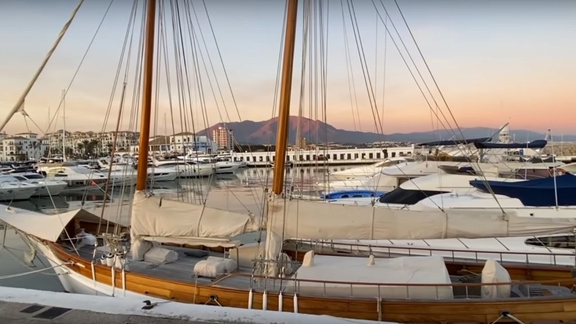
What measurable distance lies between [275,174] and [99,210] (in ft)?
69.4

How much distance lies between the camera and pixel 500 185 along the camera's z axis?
37.9 feet

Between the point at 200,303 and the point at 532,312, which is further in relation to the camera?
the point at 200,303

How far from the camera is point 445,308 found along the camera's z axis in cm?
531

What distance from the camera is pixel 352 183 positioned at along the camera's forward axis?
2541cm

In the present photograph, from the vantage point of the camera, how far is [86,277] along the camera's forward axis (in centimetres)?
773

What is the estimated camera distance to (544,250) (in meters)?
9.73

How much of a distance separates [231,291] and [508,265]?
5.22m

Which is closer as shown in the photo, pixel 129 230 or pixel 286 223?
pixel 286 223

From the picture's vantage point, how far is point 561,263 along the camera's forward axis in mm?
9164

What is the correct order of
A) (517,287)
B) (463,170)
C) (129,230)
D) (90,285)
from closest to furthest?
(517,287)
(90,285)
(129,230)
(463,170)

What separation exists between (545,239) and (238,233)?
27.8 feet

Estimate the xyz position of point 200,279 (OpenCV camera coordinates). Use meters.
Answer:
(-1.60, 2.15, 6.83)

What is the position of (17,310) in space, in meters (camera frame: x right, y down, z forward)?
(-2.58, 1.41, 3.57)

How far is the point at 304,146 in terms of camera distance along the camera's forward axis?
18.2m

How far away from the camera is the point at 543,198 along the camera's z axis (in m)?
11.0

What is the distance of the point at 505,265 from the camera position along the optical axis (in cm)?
718

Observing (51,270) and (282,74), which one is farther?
(51,270)

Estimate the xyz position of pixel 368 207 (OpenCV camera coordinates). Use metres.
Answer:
(1.42, 0.80, 6.64)

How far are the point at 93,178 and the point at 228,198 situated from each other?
1807 cm

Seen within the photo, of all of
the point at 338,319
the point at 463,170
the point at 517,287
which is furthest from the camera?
the point at 463,170

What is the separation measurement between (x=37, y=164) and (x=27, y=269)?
45.3 meters

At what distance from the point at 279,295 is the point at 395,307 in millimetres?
1747
